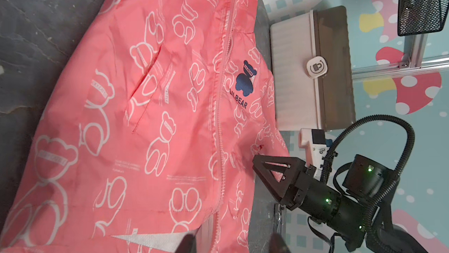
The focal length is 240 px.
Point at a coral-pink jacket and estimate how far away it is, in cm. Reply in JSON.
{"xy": [158, 121], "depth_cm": 26.2}
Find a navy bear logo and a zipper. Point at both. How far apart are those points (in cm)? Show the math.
Navy bear logo: pixel (244, 85), depth ≈ 46.3 cm
Zipper: pixel (230, 21), depth ≈ 41.8 cm
Gap across the image ≈ 10.3 cm
Depth gap = 46.3 − 41.8 = 4.5 cm
Straight-line distance = √(gap across the image² + depth gap²) = √(10.3² + 4.5²) = 11.2 cm
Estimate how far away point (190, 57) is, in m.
0.33
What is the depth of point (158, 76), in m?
0.27
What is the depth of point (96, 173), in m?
0.19
